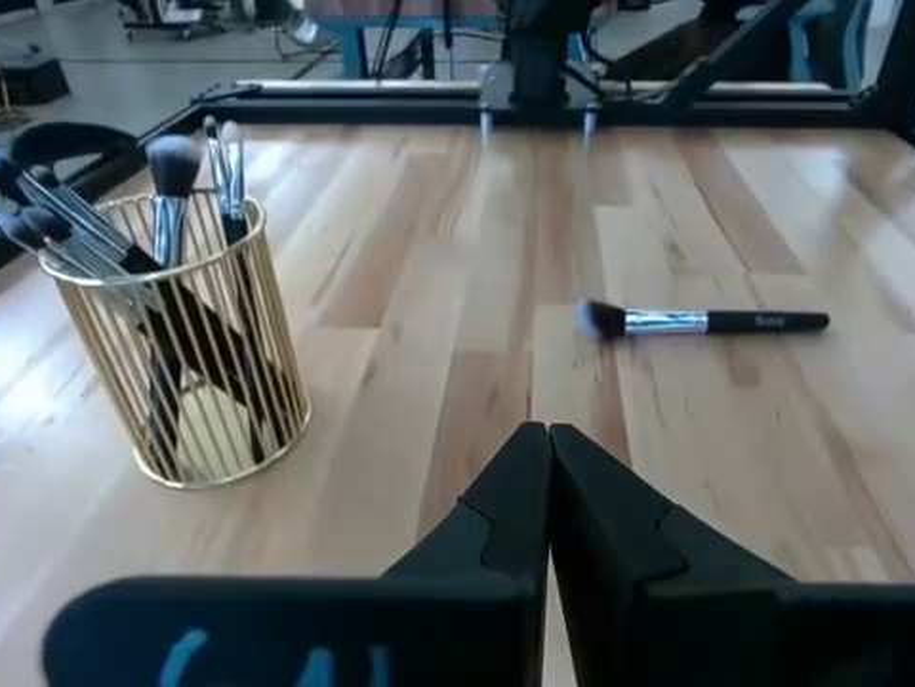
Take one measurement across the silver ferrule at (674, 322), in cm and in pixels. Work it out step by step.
True size ~ 4.5 cm
Edges: (626, 322), (708, 322)
Size in pixels = 708 - 626 = 82 px
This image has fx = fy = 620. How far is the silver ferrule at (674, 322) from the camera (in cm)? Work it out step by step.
Distance = focal length * true size / size in pixels = 620 * 4.5 / 82 = 34.0 cm
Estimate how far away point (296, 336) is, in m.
0.346
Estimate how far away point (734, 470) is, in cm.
26.3
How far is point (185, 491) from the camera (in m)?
0.256
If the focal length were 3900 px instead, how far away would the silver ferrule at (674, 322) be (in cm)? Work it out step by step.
Distance = focal length * true size / size in pixels = 3900 * 4.5 / 82 = 214.0 cm
